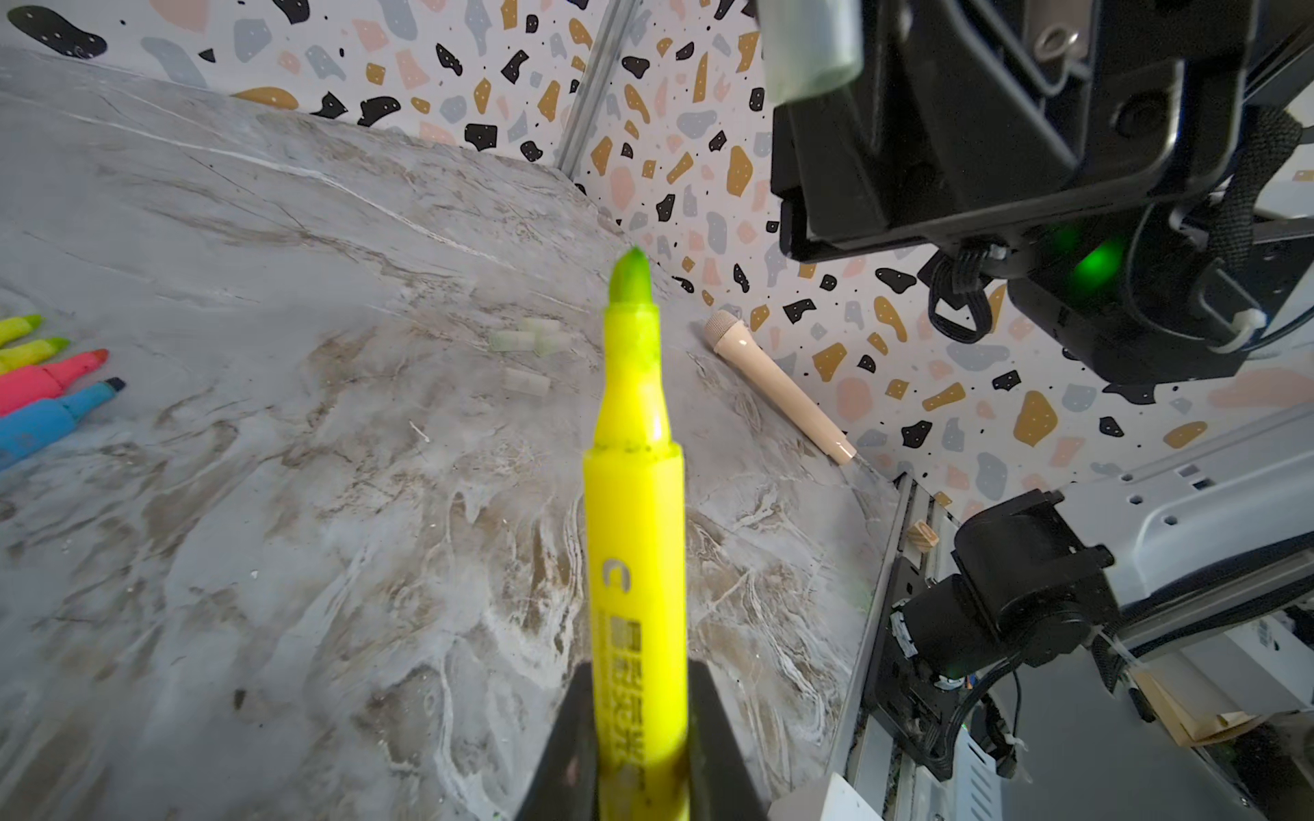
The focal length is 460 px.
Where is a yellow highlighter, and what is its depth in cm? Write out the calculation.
Position in the image: (636, 460)
Edge pixels: (587, 536), (684, 533)
Apparent size = sqrt((684 - 587)^2 + (536 - 533)^2) = 97 px
Real size ≈ 1.4 cm
Distance from the camera = focal length * real size / apparent size = 460 * 1.4 / 97 = 6.6 cm
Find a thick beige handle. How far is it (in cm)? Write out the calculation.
Position in the image: (736, 349)
Edge pixels: (724, 333), (851, 459)
Apparent size = sqrt((851 - 724)^2 + (459 - 333)^2) = 179 px
Real size ≈ 20.6 cm
Distance from the camera = focal length * real size / apparent size = 460 * 20.6 / 179 = 52.9 cm
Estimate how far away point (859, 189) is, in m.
0.111
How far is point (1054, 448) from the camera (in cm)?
56.7
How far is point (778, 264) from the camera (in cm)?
68.4
